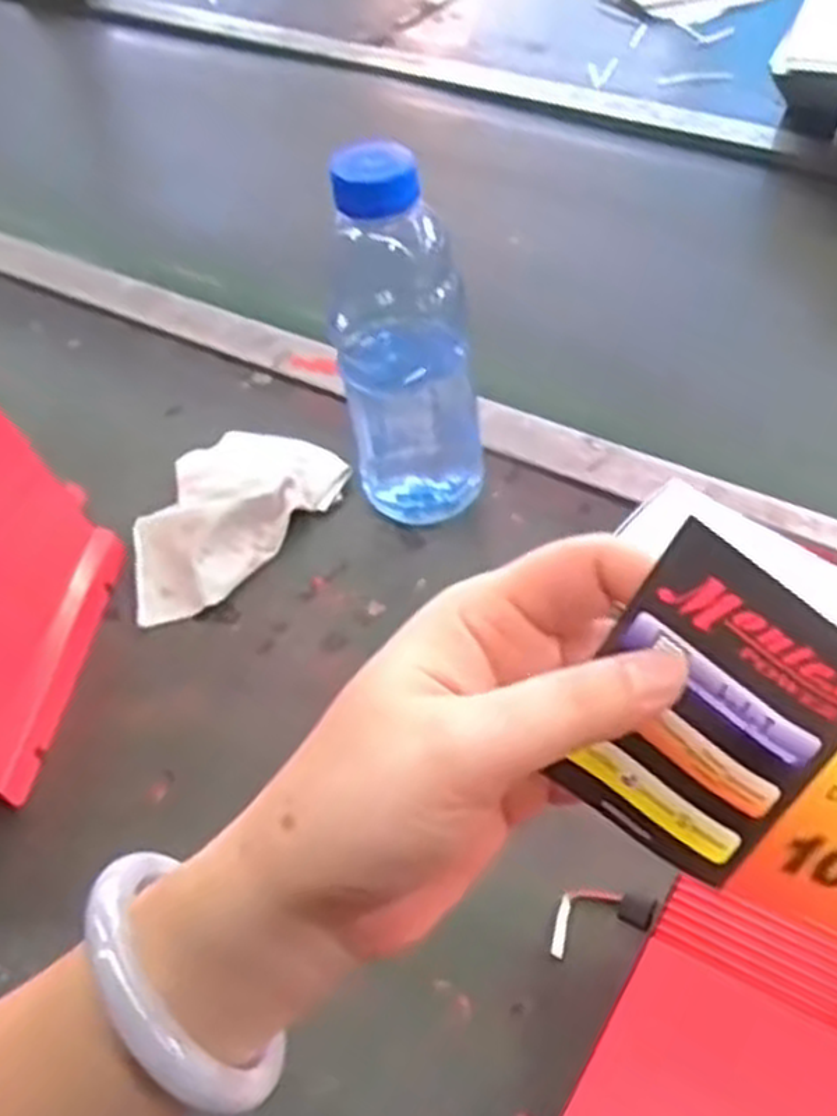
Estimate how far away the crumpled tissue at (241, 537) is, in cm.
64.2
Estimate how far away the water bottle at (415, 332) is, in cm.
57.9
